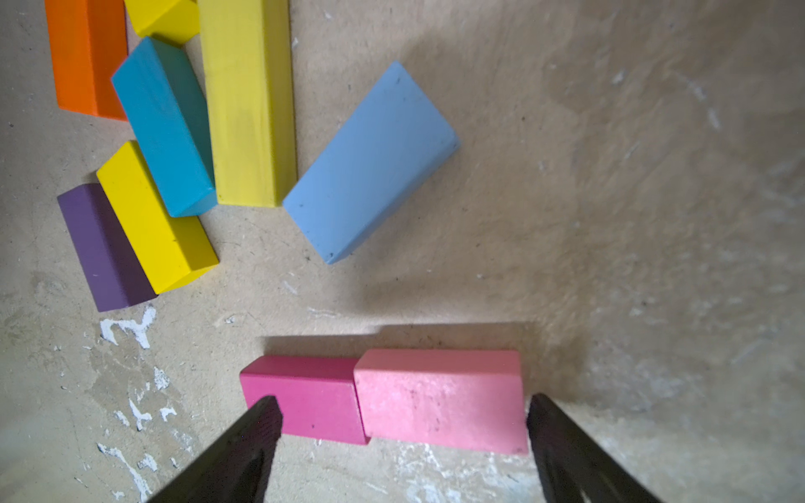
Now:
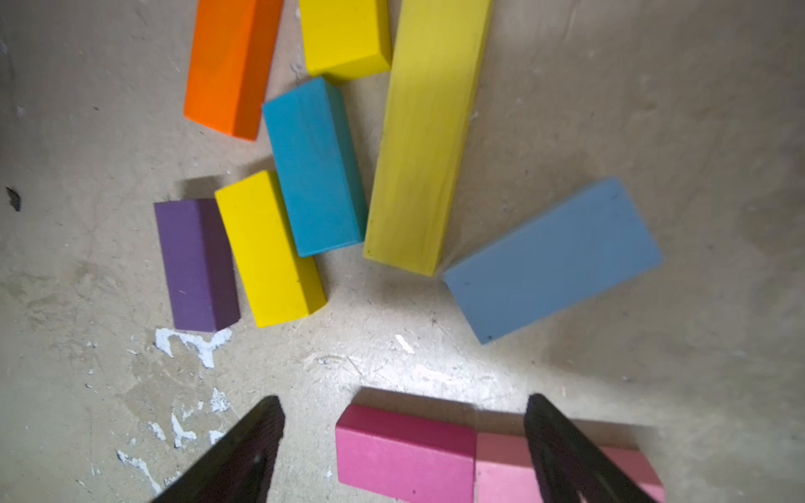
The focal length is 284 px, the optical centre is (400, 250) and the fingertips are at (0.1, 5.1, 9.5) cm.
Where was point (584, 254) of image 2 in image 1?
[388, 148]
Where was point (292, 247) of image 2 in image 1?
[163, 209]
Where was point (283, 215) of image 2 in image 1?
[150, 180]
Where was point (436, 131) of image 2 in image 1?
[244, 61]
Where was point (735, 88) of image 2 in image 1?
out of view
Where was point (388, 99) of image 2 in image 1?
[201, 42]
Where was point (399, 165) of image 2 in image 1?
[224, 104]
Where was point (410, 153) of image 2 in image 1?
[229, 89]
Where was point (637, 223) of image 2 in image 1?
[424, 103]
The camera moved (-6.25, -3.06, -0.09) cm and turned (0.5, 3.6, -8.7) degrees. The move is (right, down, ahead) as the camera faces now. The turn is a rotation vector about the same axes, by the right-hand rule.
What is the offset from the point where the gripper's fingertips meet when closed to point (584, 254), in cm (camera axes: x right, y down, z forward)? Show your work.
Match in image 1: (388, 148)
Lens distortion: small
Without the rotation = (388, 148) rotated by (-0.5, -3.6, 8.7) degrees = (386, 148)
Disparity in x = 386 − 584 = -198 px
Pixels from centre = 386 − 400 = -14 px
Depth = (focal length × move right − pixels from centre × move ahead) ÷ disparity = (284 × (-6.25) − (-14) × (-0.09)) ÷ (-198) = (-1775 − 1.26) ÷ (-198) = -1776.26 ÷ (-198) = 9.0 cm
Right of the camera = (x − centre x) × depth ÷ focal length = (584 − 400) × 9.0 ÷ 284 = 5.8 cm
Down from the camera = (y − centre y) × depth ÷ focal length = (254 − 250) × 9.0 ÷ 284 = 0.1 cm
Offset = (right, down, depth) − fingertips = (5.8, 0.1, 9.0) − (0.1, 5.1, 9.5) = (5.7, -5.0, -0.5) cm
Between the fingers? no
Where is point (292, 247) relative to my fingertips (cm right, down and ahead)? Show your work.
Match in image 1: (163, 209)
Lens distortion: small
Without the rotation = (163, 209) rotated by (-0.5, -3.6, 8.7) degrees = (141, 171)
Disparity in x = 141 − 292 = -151 px
Pixels from centre = 141 − 400 = -259 px
Depth = (focal length × move right − pixels from centre × move ahead) ÷ disparity = (284 × (-6.25) − (-259) × (-0.09)) ÷ (-151) = (-1775 − 23.31) ÷ (-151) = -1798.31 ÷ (-151) = 11.9 cm
Right of the camera = (x − centre x) × depth ÷ focal length = (292 − 400) × 11.9 ÷ 284 = -4.5 cm
Down from the camera = (y − centre y) × depth ÷ focal length = (247 − 250) × 11.9 ÷ 284 = -0.1 cm
Offset = (right, down, depth) − fingertips = (-4.5, -0.1, 11.9) − (0.1, 5.1, 9.5) = (-4.6, -5.2, 2.4) cm
Between the fingers? no
